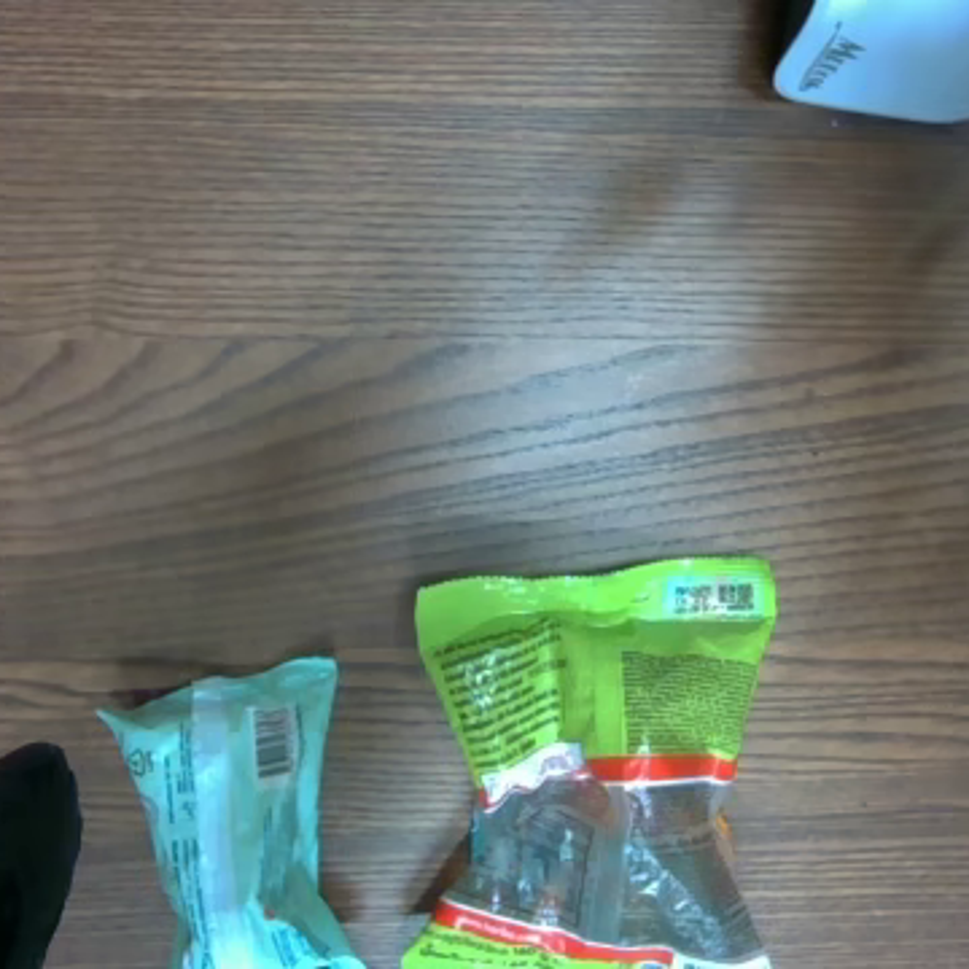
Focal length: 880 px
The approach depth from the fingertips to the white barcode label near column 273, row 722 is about 17.6 centimetres.
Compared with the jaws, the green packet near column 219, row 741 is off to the left.
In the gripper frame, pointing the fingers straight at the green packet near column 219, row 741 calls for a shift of 10.8 centimetres left and 14.5 centimetres down.
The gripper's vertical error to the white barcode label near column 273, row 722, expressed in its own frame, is 14.5 centimetres down.
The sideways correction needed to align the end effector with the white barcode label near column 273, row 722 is 9.1 centimetres left.
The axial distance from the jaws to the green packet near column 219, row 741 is 16.7 centimetres.
